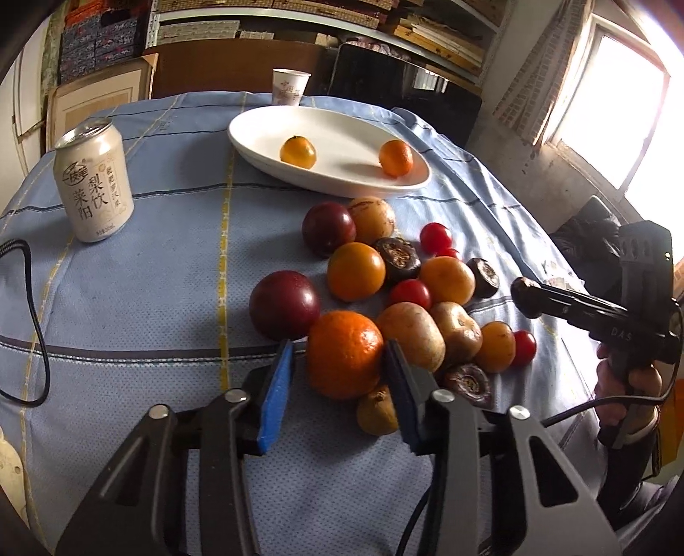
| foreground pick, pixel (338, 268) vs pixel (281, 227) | pixel (338, 268) |
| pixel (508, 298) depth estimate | 0.235 m |
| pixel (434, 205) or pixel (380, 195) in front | pixel (380, 195) |
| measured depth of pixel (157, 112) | 0.333 m |
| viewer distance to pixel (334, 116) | 0.368 m |
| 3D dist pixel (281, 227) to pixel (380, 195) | 0.098 m |
